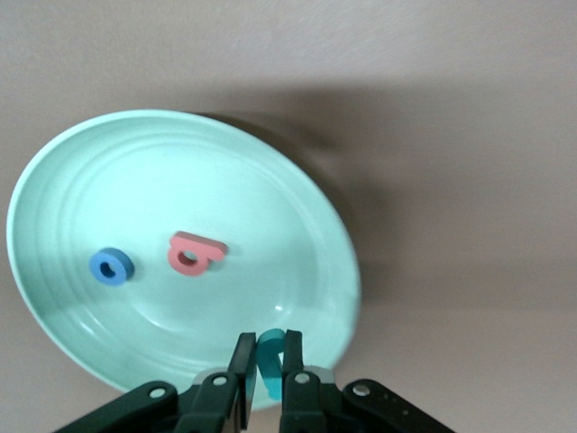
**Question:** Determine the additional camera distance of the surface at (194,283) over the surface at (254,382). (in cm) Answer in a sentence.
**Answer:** The surface at (194,283) sits 7.2 cm further back.

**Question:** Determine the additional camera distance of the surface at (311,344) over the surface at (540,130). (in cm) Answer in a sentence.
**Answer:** The surface at (311,344) sits 5.0 cm further back.

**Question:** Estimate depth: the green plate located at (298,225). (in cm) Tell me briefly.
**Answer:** Estimated at 19.7 cm.

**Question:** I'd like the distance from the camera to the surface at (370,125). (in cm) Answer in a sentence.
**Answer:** I'd estimate 17.7 cm.

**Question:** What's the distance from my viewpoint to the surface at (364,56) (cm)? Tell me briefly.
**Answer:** 16.4 cm from the camera.

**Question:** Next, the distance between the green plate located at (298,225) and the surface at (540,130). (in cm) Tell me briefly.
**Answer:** About 13.0 cm, straight-line.

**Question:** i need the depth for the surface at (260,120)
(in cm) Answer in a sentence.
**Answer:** The depth is 18.1 cm.

